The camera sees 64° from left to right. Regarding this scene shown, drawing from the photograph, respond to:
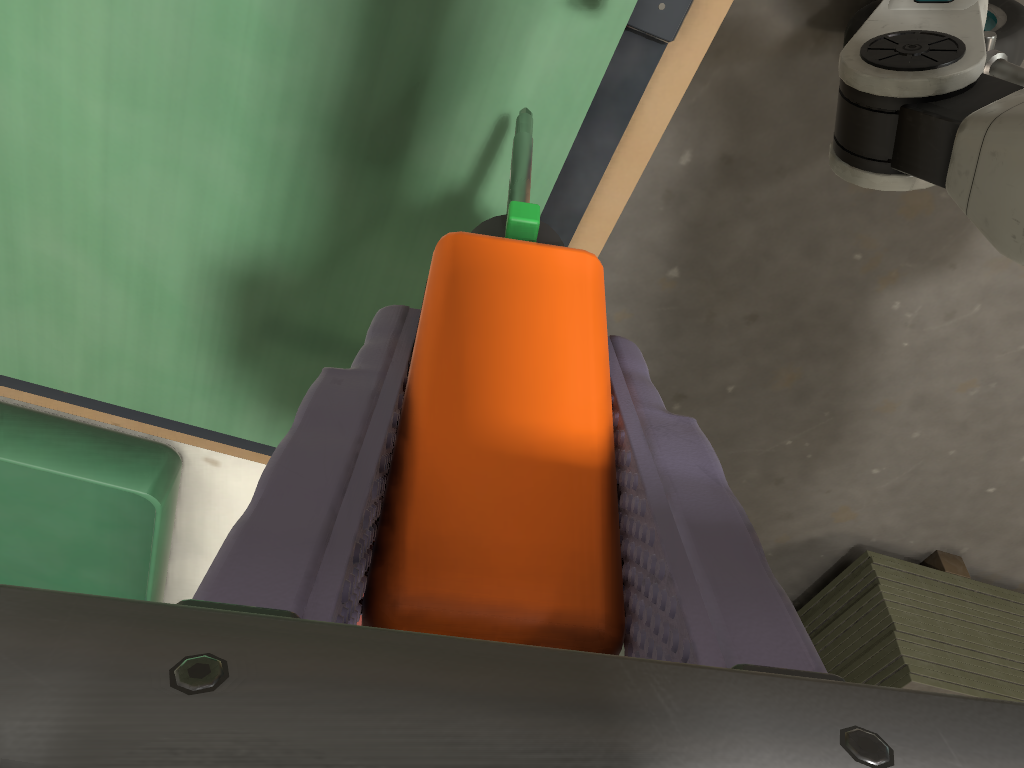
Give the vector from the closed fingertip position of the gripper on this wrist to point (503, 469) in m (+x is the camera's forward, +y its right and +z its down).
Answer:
(-0.065, 0.001, 0.020)

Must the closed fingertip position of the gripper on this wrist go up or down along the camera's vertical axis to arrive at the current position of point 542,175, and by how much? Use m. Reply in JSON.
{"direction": "up", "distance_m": 0.085}

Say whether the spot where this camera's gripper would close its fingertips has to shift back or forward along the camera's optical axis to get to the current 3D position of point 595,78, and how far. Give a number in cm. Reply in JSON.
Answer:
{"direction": "forward", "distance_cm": 11.7}

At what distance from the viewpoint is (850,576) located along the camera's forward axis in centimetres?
181.6

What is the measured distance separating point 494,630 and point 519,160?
17.5 centimetres

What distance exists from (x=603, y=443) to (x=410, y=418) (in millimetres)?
36

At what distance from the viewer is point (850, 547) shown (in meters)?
1.881

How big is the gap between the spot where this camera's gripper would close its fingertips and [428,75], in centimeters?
17.0

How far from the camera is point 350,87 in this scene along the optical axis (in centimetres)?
33.1

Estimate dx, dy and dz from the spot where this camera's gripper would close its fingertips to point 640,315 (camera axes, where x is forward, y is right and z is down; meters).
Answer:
(1.247, 0.231, -0.117)

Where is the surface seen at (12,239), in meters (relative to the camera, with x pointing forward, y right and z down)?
(0.387, -0.236, -0.068)

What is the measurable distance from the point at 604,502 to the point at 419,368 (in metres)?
0.046

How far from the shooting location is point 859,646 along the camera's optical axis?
1.725 m

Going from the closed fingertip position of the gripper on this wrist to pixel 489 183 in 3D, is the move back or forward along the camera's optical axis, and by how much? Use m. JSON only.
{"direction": "forward", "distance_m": 0.149}

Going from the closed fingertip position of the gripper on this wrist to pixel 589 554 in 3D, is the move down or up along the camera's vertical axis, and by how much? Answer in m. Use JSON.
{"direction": "down", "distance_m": 0.033}

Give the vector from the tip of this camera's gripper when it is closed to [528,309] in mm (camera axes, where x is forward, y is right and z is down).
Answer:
(-31, 6, -11)

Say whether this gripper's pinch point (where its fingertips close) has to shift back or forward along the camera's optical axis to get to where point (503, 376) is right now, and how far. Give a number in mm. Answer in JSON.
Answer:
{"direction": "back", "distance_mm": 47}

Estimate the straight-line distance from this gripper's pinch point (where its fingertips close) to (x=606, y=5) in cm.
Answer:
17.2

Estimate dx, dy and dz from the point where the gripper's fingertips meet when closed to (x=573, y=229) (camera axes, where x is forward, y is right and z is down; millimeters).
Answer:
(184, 32, -69)

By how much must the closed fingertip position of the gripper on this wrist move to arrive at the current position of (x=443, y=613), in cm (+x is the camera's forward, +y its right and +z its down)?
(-8.5, -0.8, 3.9)
